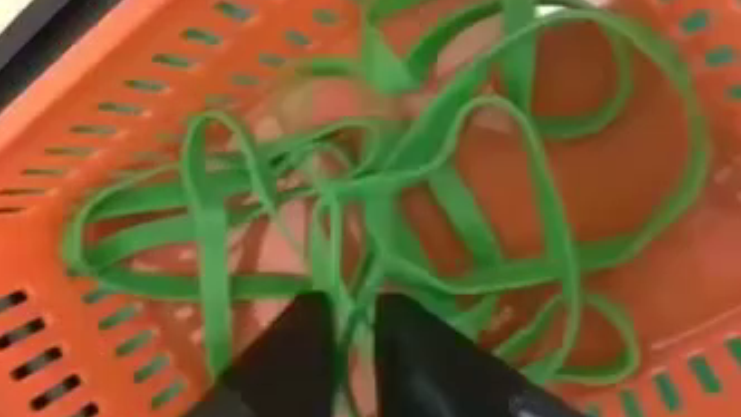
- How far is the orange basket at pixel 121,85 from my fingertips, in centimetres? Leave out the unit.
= 5.6
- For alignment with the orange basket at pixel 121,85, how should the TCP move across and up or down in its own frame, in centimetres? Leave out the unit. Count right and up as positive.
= -3.8, 3.2
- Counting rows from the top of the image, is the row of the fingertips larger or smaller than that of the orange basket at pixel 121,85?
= larger
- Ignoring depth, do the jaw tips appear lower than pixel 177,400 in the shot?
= no
